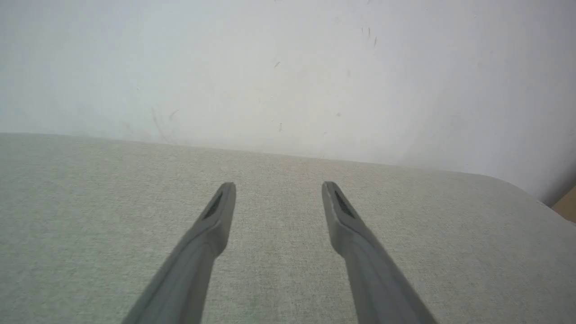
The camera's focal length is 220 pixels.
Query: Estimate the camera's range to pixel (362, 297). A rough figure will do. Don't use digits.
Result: Six centimetres
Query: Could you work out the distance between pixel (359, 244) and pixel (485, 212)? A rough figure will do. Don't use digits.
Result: Thirty-eight centimetres
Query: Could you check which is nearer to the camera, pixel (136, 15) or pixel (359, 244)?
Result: Pixel (359, 244)
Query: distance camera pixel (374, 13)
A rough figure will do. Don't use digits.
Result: Forty centimetres
